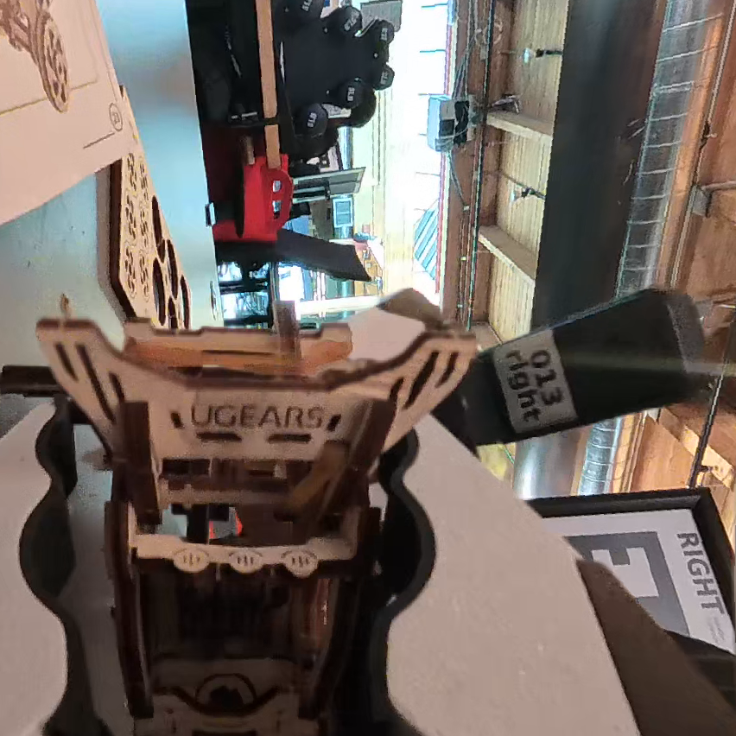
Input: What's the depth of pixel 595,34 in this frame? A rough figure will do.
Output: Around 4.3 meters
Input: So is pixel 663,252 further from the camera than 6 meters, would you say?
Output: No
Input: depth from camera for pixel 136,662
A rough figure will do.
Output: Around 0.1 meters
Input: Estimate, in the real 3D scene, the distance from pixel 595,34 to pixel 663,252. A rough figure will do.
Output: Around 1.2 meters
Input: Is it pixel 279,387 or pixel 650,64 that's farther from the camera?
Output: Pixel 650,64
